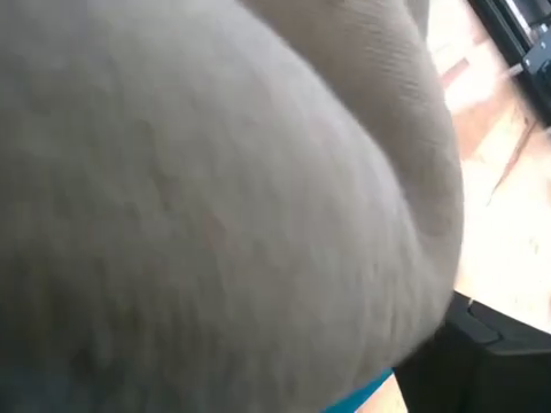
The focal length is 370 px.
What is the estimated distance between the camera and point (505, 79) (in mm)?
547

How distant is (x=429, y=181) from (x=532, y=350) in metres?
0.04

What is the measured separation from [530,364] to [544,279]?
0.47 meters

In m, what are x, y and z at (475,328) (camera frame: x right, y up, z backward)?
(0.034, -0.021, -0.063)

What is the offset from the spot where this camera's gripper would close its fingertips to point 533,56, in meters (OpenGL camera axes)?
(0.383, 0.248, -0.455)

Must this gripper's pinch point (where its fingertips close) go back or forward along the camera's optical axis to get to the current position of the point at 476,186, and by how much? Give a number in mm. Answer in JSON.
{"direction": "forward", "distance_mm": 296}

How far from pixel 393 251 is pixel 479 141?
0.44 m

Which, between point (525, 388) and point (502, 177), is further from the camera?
point (502, 177)

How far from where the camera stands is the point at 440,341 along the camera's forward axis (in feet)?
0.23

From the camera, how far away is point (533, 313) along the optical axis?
384mm

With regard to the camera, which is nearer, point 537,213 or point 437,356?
point 437,356

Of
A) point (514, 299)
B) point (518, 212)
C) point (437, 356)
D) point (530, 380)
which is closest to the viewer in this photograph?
point (530, 380)

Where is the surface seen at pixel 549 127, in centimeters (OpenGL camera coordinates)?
(41.9, 12.0, -56.6)

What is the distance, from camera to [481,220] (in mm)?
387

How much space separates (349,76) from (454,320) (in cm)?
5.3

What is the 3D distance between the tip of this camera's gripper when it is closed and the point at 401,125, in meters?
0.05

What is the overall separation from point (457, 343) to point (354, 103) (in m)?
0.05

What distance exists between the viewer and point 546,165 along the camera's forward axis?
52.5 cm

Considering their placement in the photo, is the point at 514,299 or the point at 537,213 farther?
the point at 537,213

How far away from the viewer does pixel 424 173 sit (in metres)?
0.08

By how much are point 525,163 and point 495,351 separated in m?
0.53

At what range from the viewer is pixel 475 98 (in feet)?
1.55

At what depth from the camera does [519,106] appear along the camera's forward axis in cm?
54.2

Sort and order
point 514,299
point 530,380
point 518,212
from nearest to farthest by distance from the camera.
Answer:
point 530,380 → point 514,299 → point 518,212

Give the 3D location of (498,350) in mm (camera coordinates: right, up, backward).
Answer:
(34, -22, -56)

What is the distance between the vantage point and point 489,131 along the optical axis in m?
0.46

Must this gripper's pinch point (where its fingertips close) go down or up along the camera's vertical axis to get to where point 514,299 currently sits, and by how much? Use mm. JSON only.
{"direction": "down", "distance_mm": 75}
